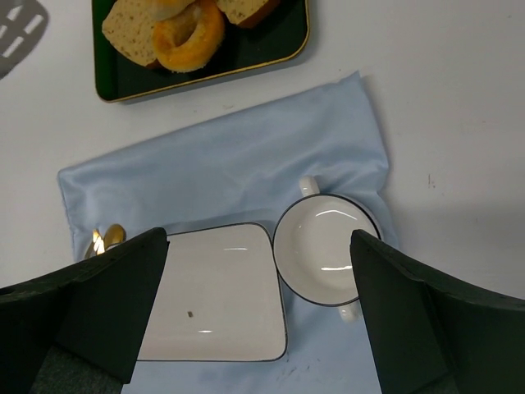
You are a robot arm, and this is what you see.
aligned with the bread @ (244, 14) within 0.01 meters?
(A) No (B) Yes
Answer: (A)
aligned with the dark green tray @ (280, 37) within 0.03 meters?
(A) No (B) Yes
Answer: (A)
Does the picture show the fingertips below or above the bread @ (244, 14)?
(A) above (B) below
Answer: (B)
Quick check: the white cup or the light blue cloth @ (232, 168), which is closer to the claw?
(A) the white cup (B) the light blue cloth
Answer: (A)
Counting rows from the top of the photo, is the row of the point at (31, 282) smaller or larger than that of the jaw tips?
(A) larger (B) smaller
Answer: (A)
